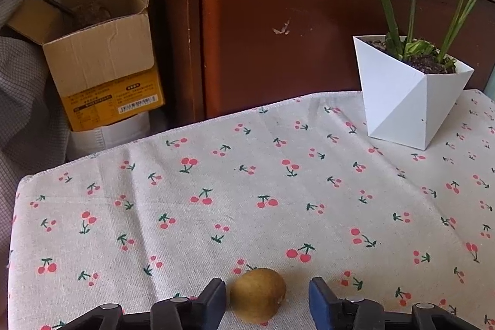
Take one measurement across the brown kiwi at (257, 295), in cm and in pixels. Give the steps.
Physical size ≈ 2.8 cm
Edges: (257, 268), (257, 324)
Size in the image = 324 - 268 = 56 px
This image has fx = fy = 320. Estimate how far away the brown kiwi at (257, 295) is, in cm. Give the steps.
Distance from the camera = focal length × physical size / size in the image = 320 × 2.8 / 56 = 16.0 cm
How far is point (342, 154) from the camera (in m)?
0.259
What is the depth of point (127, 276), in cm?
16.8
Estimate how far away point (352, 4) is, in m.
0.234
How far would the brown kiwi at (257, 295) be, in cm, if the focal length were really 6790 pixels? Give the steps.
Distance from the camera = focal length × physical size / size in the image = 6790 × 2.8 / 56 = 339.5 cm
